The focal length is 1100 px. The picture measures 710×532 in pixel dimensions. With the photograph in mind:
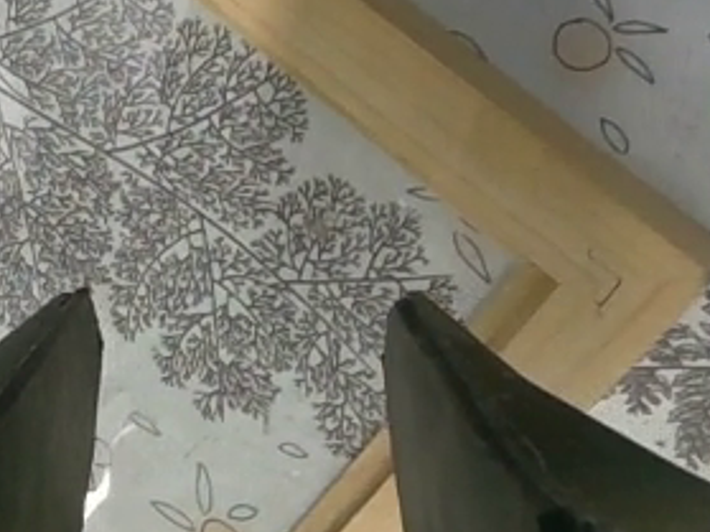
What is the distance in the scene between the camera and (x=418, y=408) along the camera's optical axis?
119 millimetres

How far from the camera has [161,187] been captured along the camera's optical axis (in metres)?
0.203

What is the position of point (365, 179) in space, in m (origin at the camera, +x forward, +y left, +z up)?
(0.187, -0.001, 0.015)

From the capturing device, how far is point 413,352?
12.5 cm

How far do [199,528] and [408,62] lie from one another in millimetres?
107

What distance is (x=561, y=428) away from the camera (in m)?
0.097

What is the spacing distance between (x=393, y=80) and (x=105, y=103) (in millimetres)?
62

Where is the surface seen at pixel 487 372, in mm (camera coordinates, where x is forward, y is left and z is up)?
(112, -13, -10)

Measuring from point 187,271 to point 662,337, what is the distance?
0.085 meters

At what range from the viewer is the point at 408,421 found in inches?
5.07

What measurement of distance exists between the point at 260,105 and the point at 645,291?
7.0cm

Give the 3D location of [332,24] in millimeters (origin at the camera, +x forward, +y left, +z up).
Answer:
(171, 4, 38)

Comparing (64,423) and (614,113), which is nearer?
(64,423)

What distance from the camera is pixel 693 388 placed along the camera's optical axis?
0.176 m

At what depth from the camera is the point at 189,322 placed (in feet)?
0.686

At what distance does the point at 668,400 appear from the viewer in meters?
0.178

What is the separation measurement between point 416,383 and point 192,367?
98mm

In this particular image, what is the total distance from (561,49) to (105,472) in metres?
0.128

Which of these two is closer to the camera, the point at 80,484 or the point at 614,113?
the point at 80,484

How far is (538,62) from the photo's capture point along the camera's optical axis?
0.558 feet
